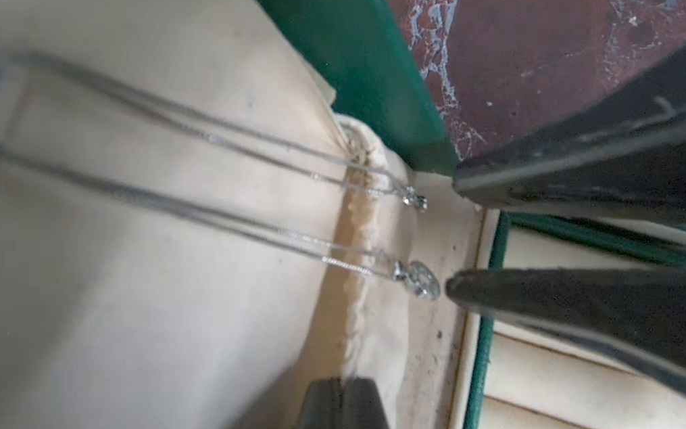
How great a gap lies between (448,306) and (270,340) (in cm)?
6.1

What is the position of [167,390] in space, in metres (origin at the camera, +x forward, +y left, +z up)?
(0.073, 0.027, -0.024)

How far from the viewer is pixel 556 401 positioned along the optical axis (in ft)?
0.442

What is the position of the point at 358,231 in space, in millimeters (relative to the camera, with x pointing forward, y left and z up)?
(104, -4, -3)

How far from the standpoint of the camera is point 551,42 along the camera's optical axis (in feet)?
0.684

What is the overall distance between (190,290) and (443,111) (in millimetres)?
159

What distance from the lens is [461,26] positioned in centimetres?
21.0

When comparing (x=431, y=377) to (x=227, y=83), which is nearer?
(x=227, y=83)

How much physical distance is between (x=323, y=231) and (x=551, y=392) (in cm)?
8.4

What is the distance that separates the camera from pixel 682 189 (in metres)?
0.102

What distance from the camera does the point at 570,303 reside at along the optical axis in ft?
0.268

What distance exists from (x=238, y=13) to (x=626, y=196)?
0.093 m

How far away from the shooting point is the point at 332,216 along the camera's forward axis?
99 millimetres

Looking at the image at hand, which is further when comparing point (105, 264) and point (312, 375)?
point (312, 375)

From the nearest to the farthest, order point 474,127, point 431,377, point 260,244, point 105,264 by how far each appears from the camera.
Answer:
1. point 105,264
2. point 260,244
3. point 431,377
4. point 474,127

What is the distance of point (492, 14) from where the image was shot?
0.691ft

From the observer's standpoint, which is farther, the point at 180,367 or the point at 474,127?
the point at 474,127

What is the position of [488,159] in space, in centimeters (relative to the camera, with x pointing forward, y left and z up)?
(10.3, -3.3, 1.2)

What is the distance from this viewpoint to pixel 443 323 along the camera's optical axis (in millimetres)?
134

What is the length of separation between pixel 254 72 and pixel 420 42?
0.513ft

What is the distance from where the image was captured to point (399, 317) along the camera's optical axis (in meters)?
0.119

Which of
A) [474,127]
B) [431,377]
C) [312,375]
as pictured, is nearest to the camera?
[312,375]
